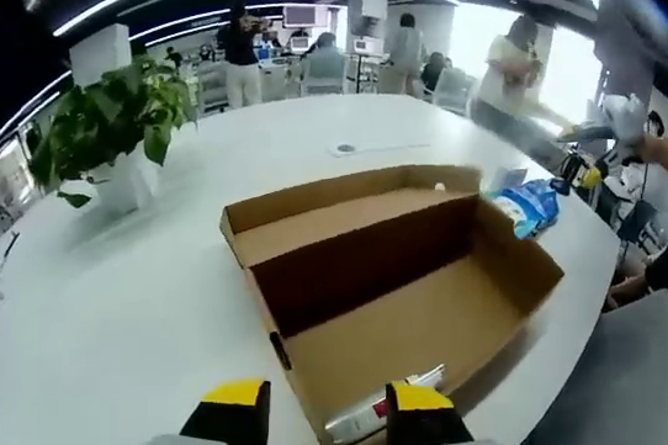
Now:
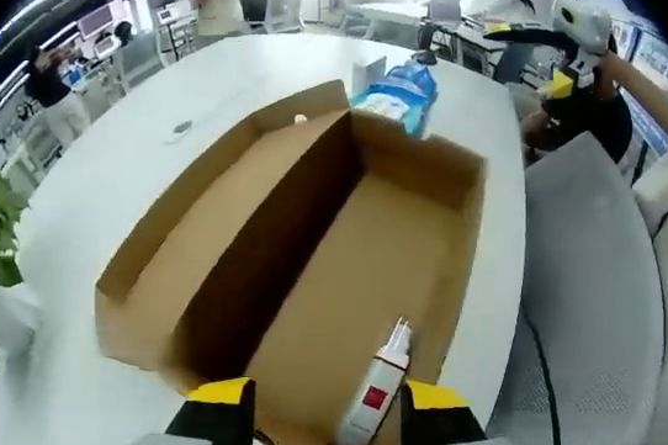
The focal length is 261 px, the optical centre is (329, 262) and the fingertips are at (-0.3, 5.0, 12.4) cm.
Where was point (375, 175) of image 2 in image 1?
[473, 261]
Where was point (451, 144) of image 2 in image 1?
[541, 251]
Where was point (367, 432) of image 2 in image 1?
[361, 430]
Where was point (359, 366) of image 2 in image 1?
[383, 384]
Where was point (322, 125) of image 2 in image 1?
[452, 196]
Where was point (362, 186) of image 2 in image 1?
[458, 264]
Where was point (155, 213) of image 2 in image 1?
[300, 191]
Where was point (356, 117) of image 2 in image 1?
[482, 203]
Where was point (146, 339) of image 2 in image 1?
[240, 263]
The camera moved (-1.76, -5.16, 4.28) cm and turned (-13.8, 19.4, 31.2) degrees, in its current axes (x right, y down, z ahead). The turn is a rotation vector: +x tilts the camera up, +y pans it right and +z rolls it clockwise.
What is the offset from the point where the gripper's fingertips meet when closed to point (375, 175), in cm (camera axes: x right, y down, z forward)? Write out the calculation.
Match in image 1: (473, 261)
Lens distortion: too large to triangulate
Depth by eye ≈ 30.2 cm
Right of the camera ≈ 5.6 cm
Down from the camera ≈ -10.6 cm
From the fingertips = (right, down, depth) - fingertips = (5.6, -10.6, 30.2) - (-0.3, 5.0, 12.4) = (5.9, -15.6, 17.8) cm
If I closed now, would that point be between the fingertips? no
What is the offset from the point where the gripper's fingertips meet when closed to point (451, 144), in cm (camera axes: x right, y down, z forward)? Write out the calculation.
Match in image 1: (541, 251)
Lens distortion: too large to triangulate
Depth by eye ≈ 21.7 cm
Right of the camera ≈ 12.1 cm
Down from the camera ≈ -11.6 cm
From the fingertips = (right, down, depth) - fingertips = (12.1, -11.6, 21.7) - (-0.3, 5.0, 12.4) = (12.4, -16.6, 9.3) cm
If I closed now, would that point be between the fingertips? no
